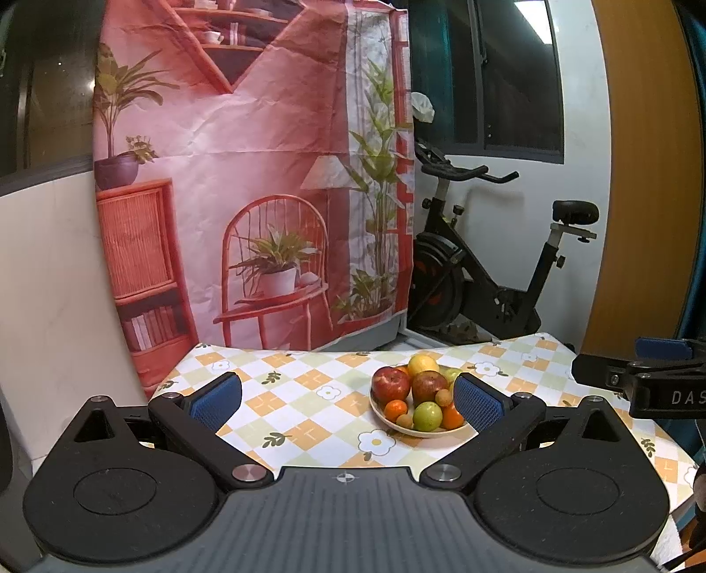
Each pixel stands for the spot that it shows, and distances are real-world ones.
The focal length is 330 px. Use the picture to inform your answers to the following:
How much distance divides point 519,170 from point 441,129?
0.632 meters

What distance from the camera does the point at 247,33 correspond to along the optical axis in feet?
2.387

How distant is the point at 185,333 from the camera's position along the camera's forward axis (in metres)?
0.890

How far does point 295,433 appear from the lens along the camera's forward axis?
0.480m

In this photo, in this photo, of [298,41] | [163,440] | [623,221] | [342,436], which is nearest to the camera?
[163,440]

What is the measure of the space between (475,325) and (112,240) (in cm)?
166.7

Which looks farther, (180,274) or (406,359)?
(180,274)

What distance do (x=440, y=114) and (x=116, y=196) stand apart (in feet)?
5.998

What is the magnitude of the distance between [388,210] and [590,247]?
3.196ft

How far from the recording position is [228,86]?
76.5 centimetres

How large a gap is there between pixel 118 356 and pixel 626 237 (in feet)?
5.609

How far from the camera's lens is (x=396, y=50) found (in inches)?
44.70

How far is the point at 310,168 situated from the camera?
1046 mm

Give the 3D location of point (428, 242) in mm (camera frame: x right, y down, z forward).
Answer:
(398, -267, 1543)

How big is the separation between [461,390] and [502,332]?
4.727ft

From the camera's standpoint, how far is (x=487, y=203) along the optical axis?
1555mm

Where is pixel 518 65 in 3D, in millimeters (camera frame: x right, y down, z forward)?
(911, -1234, 1240)

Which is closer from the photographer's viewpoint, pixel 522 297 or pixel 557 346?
pixel 557 346

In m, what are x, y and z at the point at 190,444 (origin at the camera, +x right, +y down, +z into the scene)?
(-0.038, 0.036, 0.068)

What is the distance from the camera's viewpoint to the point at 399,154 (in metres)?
1.312

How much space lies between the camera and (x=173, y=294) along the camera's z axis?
0.838 meters

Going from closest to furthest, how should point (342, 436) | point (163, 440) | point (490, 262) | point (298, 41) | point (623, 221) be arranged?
point (163, 440)
point (342, 436)
point (623, 221)
point (298, 41)
point (490, 262)

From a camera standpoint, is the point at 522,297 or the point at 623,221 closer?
the point at 623,221
